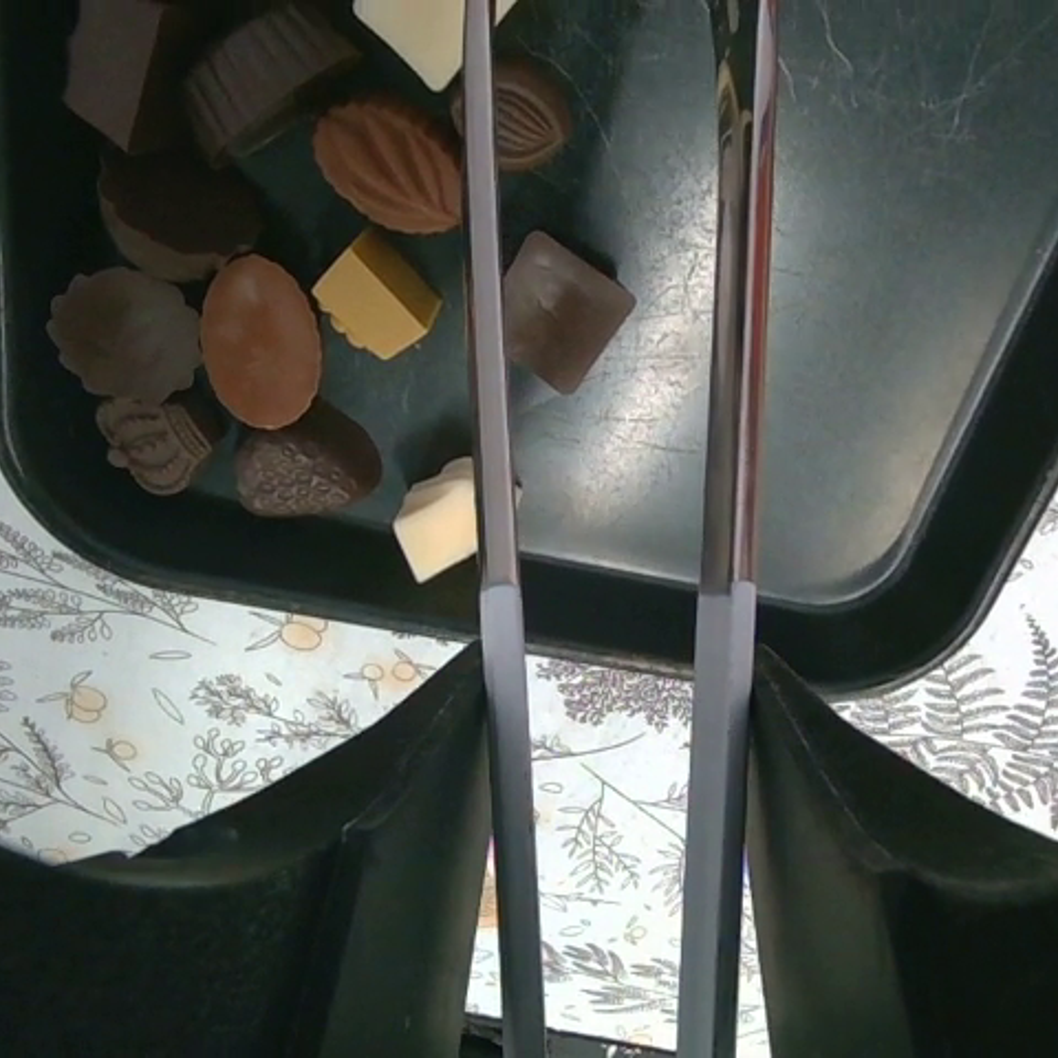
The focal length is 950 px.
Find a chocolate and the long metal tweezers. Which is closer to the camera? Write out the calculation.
Chocolate: at (386, 155), depth ≈ 18.8 cm
Long metal tweezers: at (503, 622), depth ≈ 12.2 cm
Depths: 12.2 < 18.8
Closer to the camera: long metal tweezers
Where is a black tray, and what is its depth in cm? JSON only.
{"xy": [1017, 131], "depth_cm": 21.0}
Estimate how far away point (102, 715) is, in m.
0.27
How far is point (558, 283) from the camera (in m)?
0.20
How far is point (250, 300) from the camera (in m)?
0.20
